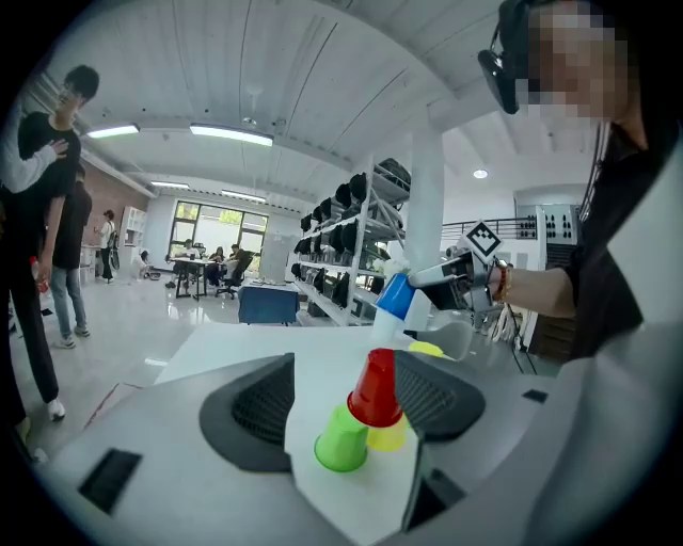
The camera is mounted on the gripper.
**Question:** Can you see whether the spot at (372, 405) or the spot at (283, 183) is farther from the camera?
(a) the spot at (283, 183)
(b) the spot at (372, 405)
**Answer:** (a)

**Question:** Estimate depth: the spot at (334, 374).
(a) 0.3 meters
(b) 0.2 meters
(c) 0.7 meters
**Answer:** (a)

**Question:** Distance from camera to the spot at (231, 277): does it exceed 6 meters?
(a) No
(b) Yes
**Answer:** (a)

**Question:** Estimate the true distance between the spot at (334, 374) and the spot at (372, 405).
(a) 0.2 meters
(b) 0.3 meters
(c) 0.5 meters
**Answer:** (a)

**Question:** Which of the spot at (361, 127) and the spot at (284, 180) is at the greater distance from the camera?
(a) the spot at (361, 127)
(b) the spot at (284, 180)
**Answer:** (b)

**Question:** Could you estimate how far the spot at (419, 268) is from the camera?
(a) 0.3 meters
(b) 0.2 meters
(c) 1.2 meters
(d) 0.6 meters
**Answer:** (c)

